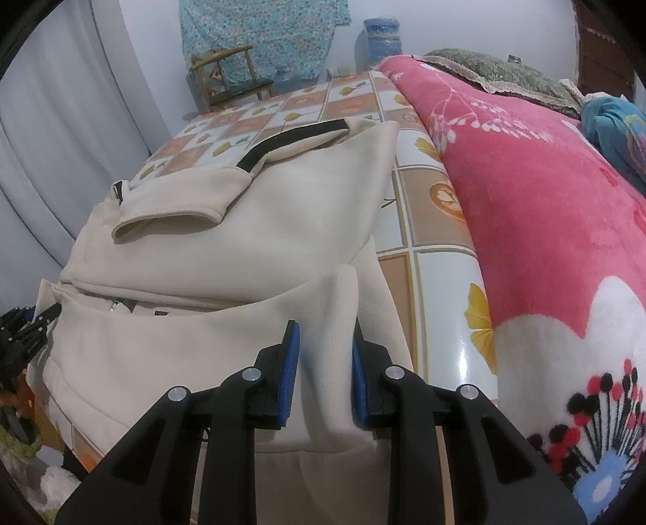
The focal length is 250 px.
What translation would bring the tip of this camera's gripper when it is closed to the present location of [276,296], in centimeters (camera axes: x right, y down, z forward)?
(-2.5, -2.1, 0.5)

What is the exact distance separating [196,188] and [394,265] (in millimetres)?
190

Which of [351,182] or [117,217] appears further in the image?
[117,217]

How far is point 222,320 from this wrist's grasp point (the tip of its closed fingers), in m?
0.060

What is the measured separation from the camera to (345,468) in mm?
81

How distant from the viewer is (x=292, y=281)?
135 mm

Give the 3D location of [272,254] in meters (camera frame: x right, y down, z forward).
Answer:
(-0.029, -0.009, 0.149)

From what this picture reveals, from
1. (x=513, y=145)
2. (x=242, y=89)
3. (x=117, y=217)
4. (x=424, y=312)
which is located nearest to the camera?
(x=424, y=312)

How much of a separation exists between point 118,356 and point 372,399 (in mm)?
172

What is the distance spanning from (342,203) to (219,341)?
4.67 inches

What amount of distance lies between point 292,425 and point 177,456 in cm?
5.6

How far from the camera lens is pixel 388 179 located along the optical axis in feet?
0.575

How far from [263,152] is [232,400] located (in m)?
0.205

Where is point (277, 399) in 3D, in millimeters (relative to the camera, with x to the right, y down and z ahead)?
(-14, 42, 71)

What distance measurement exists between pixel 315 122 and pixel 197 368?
36.6 centimetres

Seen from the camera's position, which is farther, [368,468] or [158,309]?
[158,309]

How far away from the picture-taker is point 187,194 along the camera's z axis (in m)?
0.206

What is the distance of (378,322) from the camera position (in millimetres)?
114

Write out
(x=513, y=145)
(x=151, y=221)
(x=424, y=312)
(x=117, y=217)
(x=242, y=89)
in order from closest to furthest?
1. (x=424, y=312)
2. (x=513, y=145)
3. (x=151, y=221)
4. (x=117, y=217)
5. (x=242, y=89)

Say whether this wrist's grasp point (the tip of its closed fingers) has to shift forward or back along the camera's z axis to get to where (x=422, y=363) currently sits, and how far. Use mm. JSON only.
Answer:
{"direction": "back", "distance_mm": 26}

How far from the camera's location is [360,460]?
82 millimetres

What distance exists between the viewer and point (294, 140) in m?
0.214

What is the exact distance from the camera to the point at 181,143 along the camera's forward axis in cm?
44.5

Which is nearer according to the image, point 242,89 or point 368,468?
point 368,468

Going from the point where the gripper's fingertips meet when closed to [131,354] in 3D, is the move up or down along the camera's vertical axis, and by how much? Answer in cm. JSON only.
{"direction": "down", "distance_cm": 2.4}

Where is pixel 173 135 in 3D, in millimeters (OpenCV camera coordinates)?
(-1085, -977, 1414)

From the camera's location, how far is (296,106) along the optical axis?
0.420m
